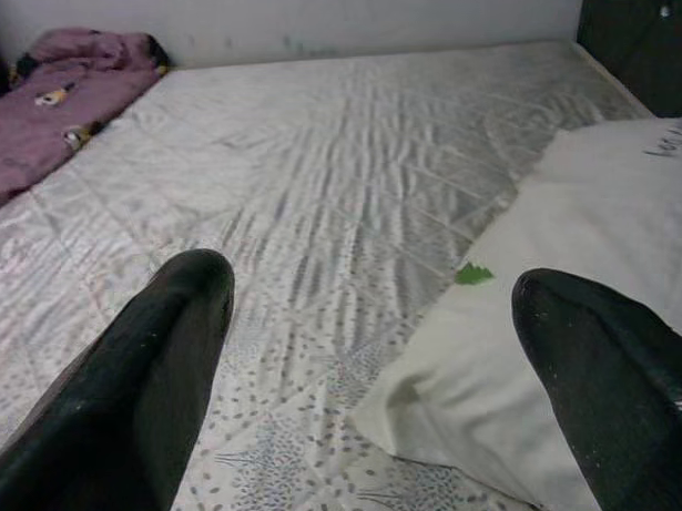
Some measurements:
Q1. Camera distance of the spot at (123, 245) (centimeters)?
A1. 77.4 cm

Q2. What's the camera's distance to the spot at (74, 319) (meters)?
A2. 0.648 m

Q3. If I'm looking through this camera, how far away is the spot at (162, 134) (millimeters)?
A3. 1115 mm

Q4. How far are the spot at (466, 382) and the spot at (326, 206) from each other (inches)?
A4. 18.5 in

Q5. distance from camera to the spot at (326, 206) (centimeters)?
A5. 79.0 cm

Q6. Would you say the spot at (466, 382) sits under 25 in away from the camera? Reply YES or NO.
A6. YES

